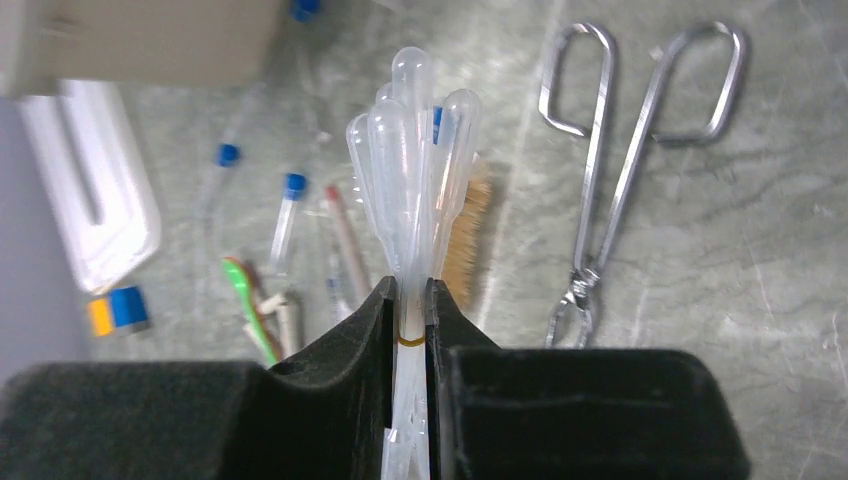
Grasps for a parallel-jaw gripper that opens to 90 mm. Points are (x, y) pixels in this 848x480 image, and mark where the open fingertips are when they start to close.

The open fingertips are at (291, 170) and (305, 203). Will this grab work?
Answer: Yes

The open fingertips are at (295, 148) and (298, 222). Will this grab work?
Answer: No

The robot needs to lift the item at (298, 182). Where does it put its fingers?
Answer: [[285, 209], [312, 162]]

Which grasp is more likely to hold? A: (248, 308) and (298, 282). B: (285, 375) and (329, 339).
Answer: A

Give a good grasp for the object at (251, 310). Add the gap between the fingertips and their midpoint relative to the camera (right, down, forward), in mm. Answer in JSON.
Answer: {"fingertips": [[270, 281], [300, 355]], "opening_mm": 63, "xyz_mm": [-114, 62, 336]}

